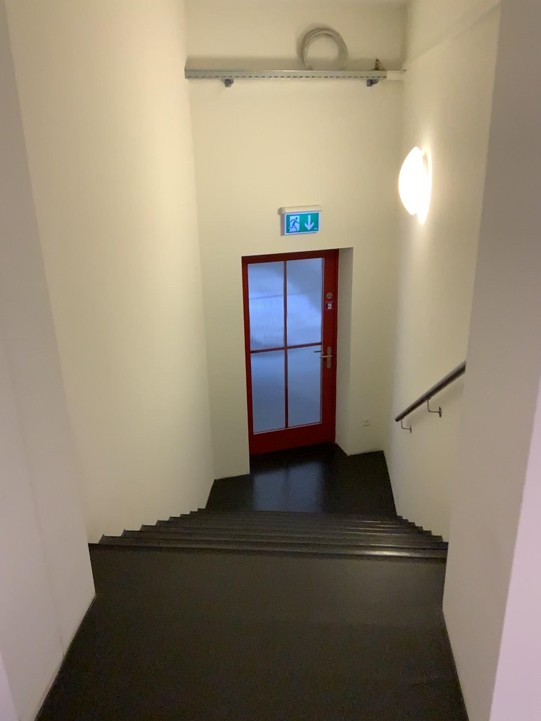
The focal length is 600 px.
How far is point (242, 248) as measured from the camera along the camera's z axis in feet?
16.4

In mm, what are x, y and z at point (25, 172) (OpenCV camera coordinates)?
(-656, -486, 1614)

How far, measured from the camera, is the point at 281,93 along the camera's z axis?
473 cm

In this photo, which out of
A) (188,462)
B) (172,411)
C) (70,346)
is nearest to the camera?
(70,346)

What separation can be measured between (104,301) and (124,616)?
1.35 m

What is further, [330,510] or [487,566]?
[330,510]

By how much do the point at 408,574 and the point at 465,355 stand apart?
2.78 ft

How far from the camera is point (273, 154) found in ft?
15.9

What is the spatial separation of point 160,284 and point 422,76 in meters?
2.19

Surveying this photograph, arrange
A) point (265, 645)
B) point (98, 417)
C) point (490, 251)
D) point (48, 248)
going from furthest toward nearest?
point (98, 417), point (48, 248), point (265, 645), point (490, 251)

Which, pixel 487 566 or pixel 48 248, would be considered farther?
pixel 48 248

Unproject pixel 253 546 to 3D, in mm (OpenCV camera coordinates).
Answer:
(-66, 816, 2525)

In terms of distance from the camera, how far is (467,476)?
5.41 feet

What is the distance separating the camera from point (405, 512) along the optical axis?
4.39 metres

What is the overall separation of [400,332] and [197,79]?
2457 millimetres

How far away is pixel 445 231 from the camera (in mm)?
3133

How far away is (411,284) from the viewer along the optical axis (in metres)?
4.30

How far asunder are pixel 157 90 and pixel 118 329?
1595mm

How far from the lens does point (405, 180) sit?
400 centimetres

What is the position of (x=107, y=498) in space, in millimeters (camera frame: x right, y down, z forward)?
(-752, 676, 2781)

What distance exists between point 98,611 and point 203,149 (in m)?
3.56

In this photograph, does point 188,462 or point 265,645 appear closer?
point 265,645

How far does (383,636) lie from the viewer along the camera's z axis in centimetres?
196
